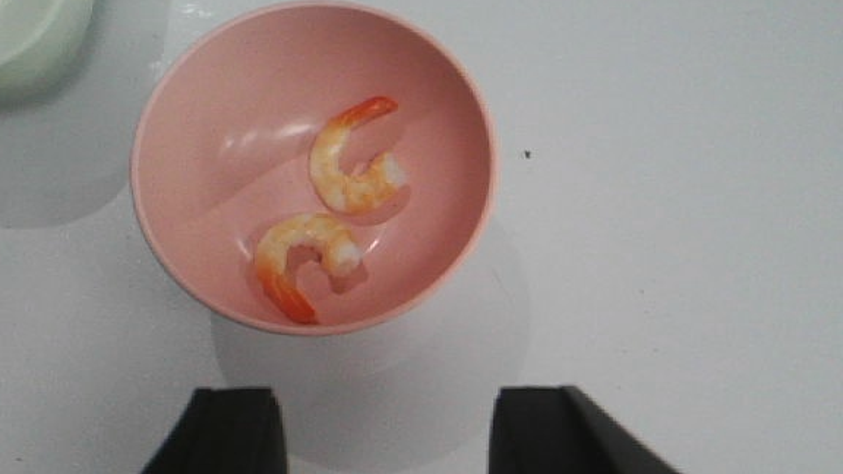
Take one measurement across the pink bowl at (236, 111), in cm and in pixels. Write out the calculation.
Physical size ~ 13.2 cm
Opposite edges: (132, 168), (493, 168)
Size in pixels = 493 - 132 = 361 px
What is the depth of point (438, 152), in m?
0.303
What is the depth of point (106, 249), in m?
0.318
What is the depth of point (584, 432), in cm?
9.4
